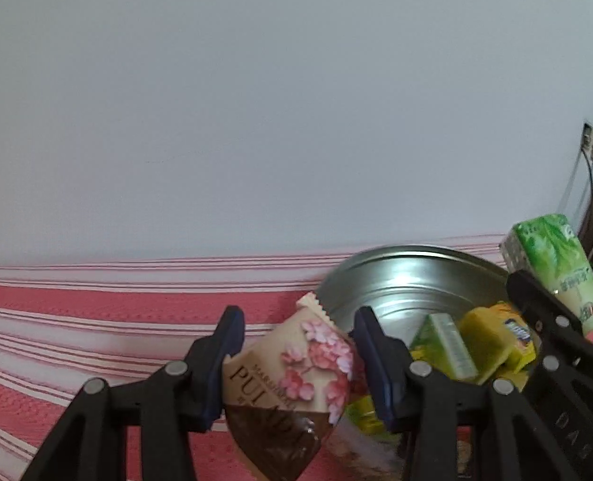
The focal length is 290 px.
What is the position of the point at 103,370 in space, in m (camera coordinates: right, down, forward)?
(-0.189, 0.128, 0.215)

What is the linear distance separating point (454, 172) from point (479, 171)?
0.204ft

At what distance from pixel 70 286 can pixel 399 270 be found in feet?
1.438

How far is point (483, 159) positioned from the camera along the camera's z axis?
0.389m

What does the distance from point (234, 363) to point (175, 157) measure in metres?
0.291

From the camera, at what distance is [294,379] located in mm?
87

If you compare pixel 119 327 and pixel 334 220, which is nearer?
pixel 119 327

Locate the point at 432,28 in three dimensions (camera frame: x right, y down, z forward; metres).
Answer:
(0.171, -0.268, 0.261)

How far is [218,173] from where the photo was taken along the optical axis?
34.1cm

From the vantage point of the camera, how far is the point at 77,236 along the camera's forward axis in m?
0.354

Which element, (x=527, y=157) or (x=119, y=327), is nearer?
(x=119, y=327)

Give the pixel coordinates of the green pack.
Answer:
(557,263)

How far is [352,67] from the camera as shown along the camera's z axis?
28.1 cm

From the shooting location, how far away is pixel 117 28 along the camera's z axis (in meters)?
0.200

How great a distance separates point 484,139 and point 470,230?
0.574 feet

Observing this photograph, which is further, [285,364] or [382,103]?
[382,103]

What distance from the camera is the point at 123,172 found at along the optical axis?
313mm

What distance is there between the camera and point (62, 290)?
300 millimetres

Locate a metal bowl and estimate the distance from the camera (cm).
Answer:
[402, 277], 32.5 cm
